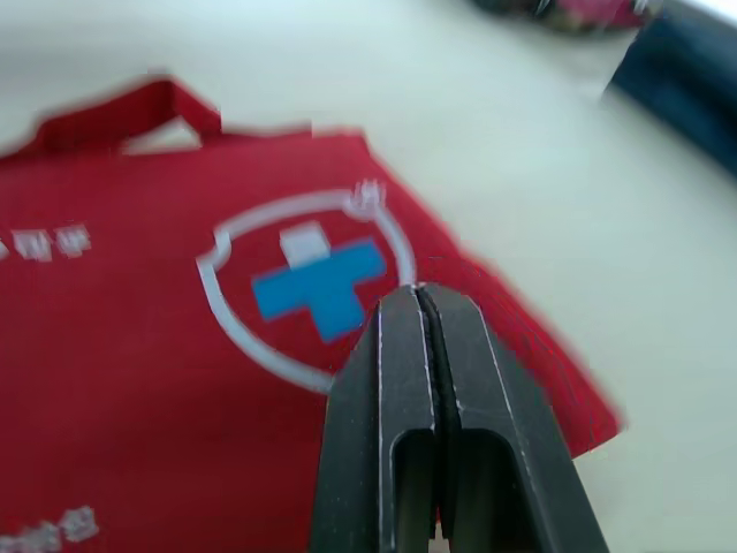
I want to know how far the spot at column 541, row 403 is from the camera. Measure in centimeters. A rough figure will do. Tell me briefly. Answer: Estimated at 6 cm.
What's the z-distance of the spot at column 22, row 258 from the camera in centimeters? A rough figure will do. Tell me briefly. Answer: 12 cm, roughly.
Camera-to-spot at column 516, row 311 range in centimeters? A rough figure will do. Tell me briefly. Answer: Roughly 13 cm.
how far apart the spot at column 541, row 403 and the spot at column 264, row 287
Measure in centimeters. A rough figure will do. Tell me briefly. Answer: It's about 8 cm.
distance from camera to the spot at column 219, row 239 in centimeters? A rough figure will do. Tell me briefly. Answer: Roughly 13 cm.
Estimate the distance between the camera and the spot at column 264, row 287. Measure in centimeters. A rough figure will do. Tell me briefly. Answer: I'd say 12 cm.
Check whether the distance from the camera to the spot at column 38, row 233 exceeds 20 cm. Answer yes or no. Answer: no
